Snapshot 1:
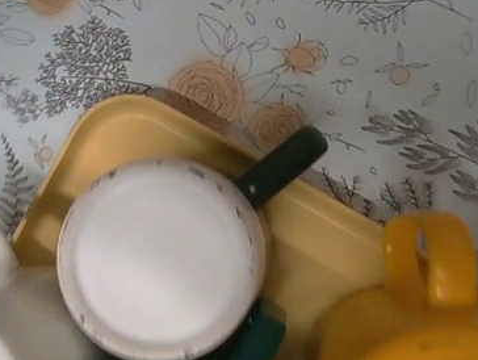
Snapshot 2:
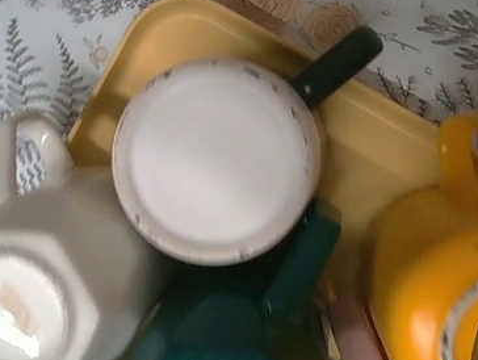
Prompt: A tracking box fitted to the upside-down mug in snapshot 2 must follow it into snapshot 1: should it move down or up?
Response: Down

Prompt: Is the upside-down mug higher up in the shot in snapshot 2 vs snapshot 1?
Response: Yes

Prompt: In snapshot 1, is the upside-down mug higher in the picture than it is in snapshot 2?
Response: No

